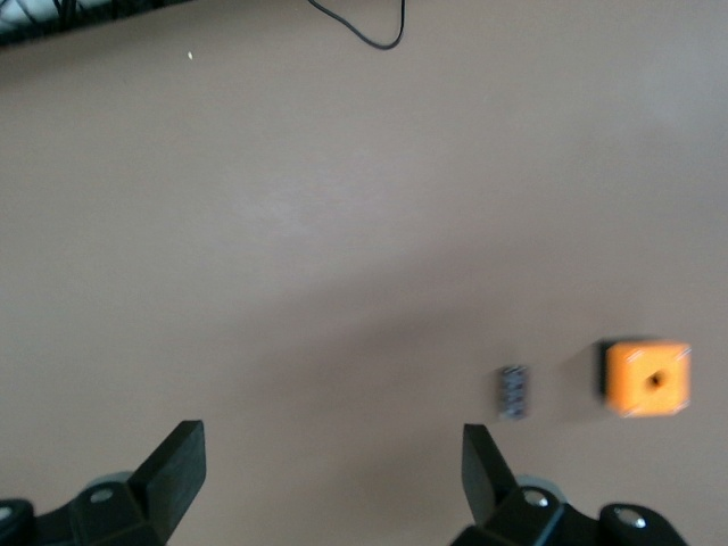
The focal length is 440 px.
Estimate depth: the small black-brown block at pixel (514, 390). No need to be exact.
0.55 metres
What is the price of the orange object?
The photo cannot show its price.
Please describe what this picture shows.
The picture shows two black gripper fingers in front of a plain greyish-beige surface, with an orange block-like object, a small dark patterned object and a black cable also in view.
Distance of the surface at (697, 394) from the lens? No need to be exact.
0.60 metres
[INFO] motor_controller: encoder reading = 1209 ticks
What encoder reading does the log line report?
The log line reports an encoder reading of 1209 ticks.
What distance separates the surface at (174, 100) from the camera? No need to be exact.
0.51 metres
At what distance from the camera does the orange block at pixel (647, 379) appear? No need to be exact.
0.53 metres
